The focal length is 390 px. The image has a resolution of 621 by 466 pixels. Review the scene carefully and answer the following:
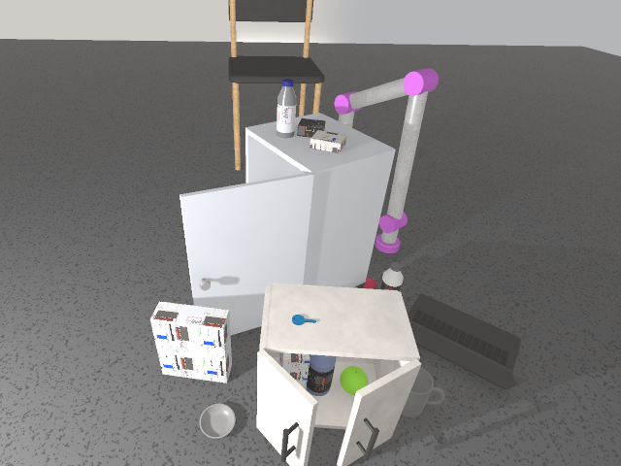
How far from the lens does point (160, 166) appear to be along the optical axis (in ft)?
6.342

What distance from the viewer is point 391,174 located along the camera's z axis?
6.740ft

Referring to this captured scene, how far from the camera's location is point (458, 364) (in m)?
1.113

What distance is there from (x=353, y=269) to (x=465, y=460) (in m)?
0.574

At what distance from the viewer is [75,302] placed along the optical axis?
1.158m

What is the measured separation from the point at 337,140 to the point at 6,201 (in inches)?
58.60

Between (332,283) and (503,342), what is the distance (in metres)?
0.516

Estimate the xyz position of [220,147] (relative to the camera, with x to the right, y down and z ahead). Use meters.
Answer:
(-0.514, -0.490, 2.177)

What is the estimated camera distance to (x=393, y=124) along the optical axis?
2.656 meters

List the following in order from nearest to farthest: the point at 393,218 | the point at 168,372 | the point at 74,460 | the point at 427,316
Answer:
the point at 74,460 < the point at 168,372 < the point at 427,316 < the point at 393,218

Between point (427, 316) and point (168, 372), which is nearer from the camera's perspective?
point (168, 372)

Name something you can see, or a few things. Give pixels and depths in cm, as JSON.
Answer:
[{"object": "laptop", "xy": [468, 336], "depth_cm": 119.5}, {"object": "bottle", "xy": [320, 374], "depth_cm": 92.9}, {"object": "box", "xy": [310, 127], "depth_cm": 109.3}, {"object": "bowl", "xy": [217, 420], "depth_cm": 90.9}]

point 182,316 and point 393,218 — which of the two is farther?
point 393,218

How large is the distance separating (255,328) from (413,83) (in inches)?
33.87

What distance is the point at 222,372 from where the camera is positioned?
0.968 metres

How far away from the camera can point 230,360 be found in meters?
1.010

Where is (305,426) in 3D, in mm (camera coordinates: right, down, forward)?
(-11, 358, 721)

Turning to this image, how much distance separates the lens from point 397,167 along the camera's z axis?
1.340m
